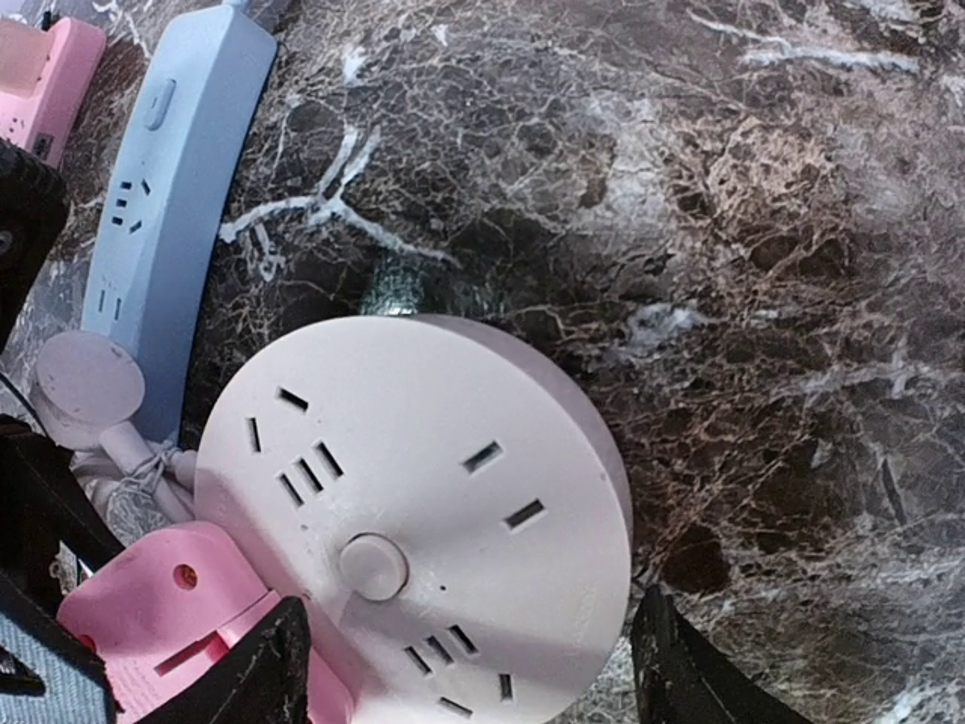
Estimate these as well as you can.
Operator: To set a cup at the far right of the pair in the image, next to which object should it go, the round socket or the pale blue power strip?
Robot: The round socket.
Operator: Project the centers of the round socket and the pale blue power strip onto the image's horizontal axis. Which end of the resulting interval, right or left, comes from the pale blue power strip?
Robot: Left.
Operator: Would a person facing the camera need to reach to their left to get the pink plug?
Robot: No.
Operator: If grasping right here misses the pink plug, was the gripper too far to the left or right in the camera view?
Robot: Right.
